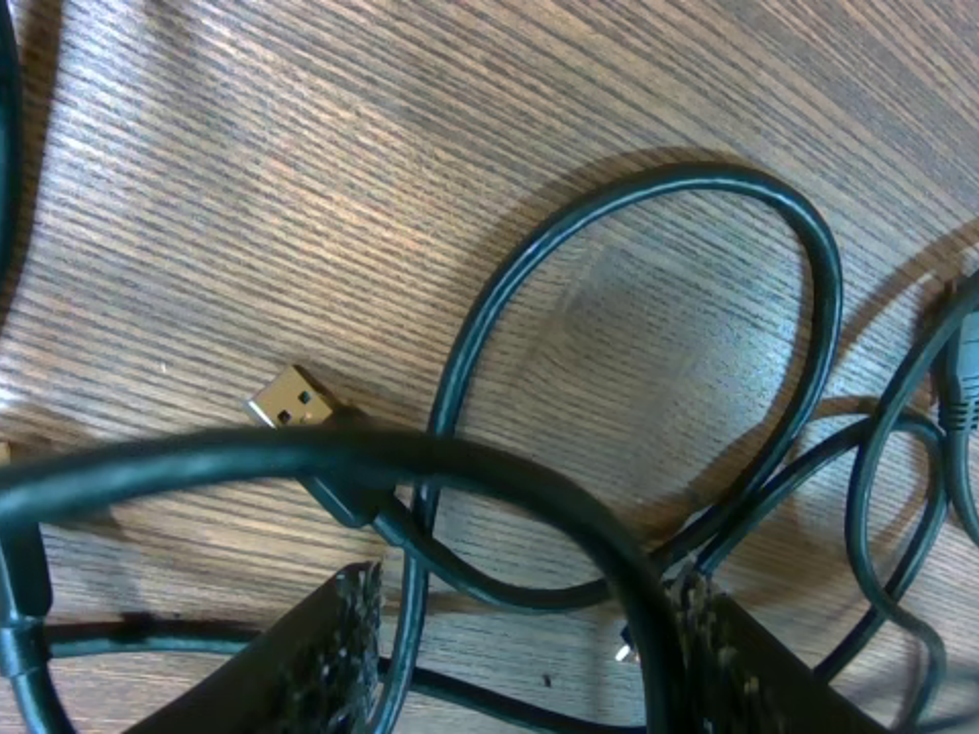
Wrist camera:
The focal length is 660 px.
In this image, the plug seen at column 973, row 347 sits on the gripper's right.
Measured along the approach axis, the fingertips are short of the plug seen at column 973, row 347 by 88 mm.
